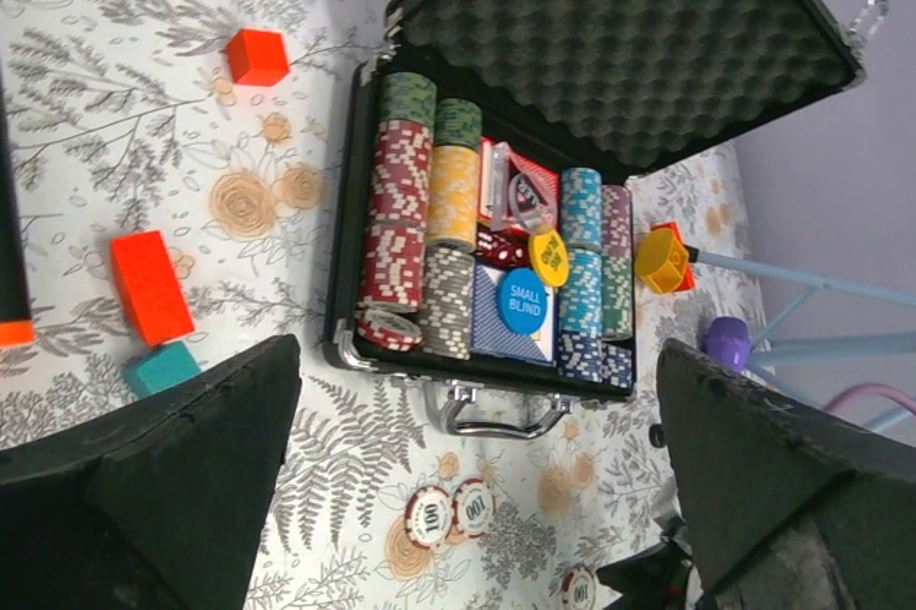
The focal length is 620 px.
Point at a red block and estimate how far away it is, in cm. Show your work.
Location: (148, 285)
Opposite edges: (129, 236), (167, 339)
Size in pixels = √((167 − 129)² + (339 − 236)²) = 110 px
Physical size ≈ 5.3 cm
Depth = focal length × physical size / size in pixels = 620 × 5.3 / 110 = 29.9 cm
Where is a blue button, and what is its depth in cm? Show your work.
Location: (522, 291)
Opposite edges: (522, 268), (522, 334)
Size in pixels = 334 − 268 = 66 px
Physical size ≈ 5.0 cm
Depth = focal length × physical size / size in pixels = 620 × 5.0 / 66 = 47.0 cm
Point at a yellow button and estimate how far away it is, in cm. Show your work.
Location: (548, 252)
Opposite edges: (542, 233), (555, 286)
Size in pixels = √((555 − 542)² + (286 − 233)²) = 55 px
Physical size ≈ 4.3 cm
Depth = focal length × physical size / size in pixels = 620 × 4.3 / 55 = 48.5 cm
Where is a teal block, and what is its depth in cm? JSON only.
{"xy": [169, 367], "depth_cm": 29.6}
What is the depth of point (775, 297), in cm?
84.7
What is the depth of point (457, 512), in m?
0.43
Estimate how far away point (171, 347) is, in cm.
29.8
